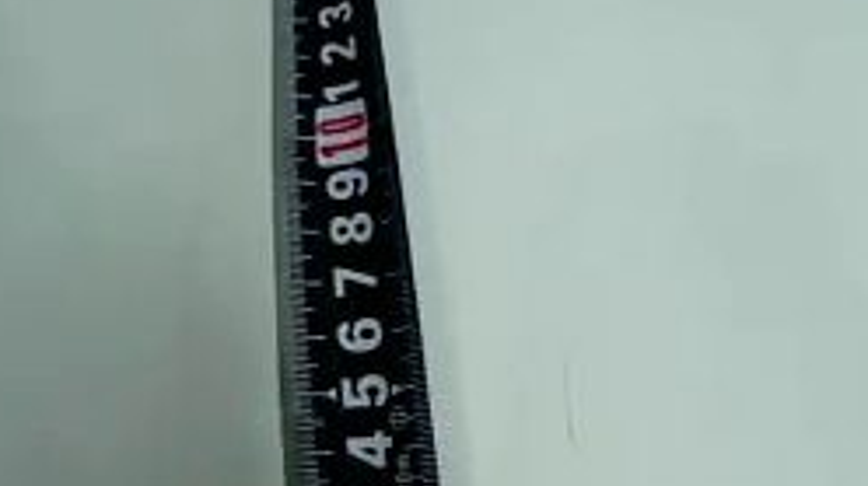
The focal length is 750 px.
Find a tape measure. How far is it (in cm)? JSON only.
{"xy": [358, 410], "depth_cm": 12.8}
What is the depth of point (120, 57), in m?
0.16
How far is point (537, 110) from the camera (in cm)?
15.2
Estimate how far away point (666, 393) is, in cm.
13.6
